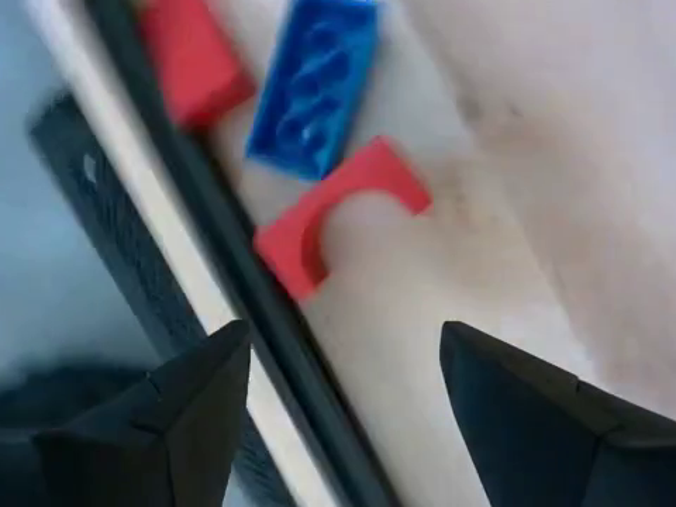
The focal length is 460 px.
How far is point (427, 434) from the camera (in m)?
0.193
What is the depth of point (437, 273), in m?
0.184
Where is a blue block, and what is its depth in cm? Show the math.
Position in the image: (313, 92)
Edge pixels: (271, 68), (359, 96)
Apparent size = √((359 - 271)² + (96 - 68)²) = 92 px
Actual size ≈ 3.4 cm
Depth = focal length × actual size / apparent size = 460 × 3.4 / 92 = 17.0 cm
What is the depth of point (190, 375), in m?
0.073
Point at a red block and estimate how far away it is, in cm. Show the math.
Position in the image: (206, 79)
Edge pixels: (157, 76), (225, 36)
Apparent size = √((225 - 157)² + (76 - 36)²) = 79 px
Actual size ≈ 3.3 cm
Depth = focal length × actual size / apparent size = 460 × 3.3 / 79 = 19.2 cm
